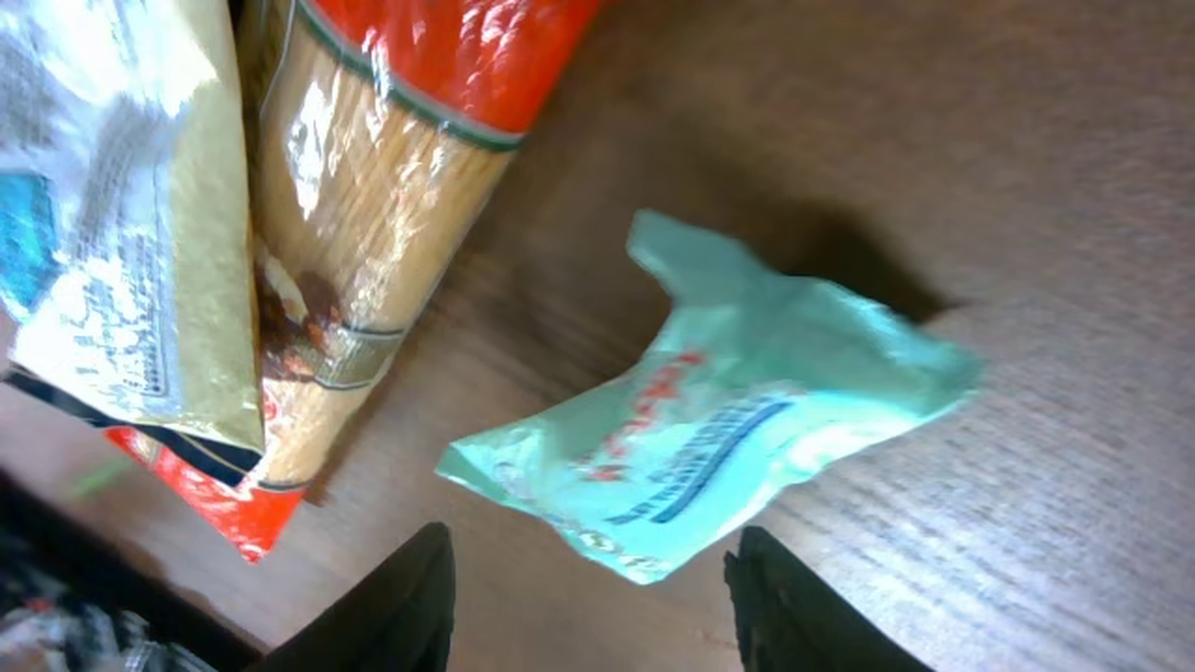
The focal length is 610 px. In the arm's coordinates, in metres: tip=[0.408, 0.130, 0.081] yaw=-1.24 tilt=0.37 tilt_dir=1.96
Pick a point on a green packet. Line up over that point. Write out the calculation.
Green packet: at (781, 376)
Where the gripper would land: (657, 430)
Offset right in the picture ~ 0.023 m
Offset up in the picture ~ 0.013 m
Picture right, in the arm's axes = (cos(yaw), sin(yaw)) = (cos(-1.24), sin(-1.24)) = (0.325, -0.946)
Picture up, in the arm's axes = (-sin(yaw), cos(yaw)) = (0.946, 0.325)
Move = offset right * picture right + offset up * picture up = 0.023 * (0.325, -0.946) + 0.013 * (0.946, 0.325) = (0.020, -0.018) m
New position = tip + move = (0.408, 0.130) + (0.020, -0.018) = (0.428, 0.112) m
Length of the move = sqrt(0.020**2 + (-0.018)**2) = 0.027 m
Lined up before moving (within 0.02 m)? 0.027 >= 0.02, so no
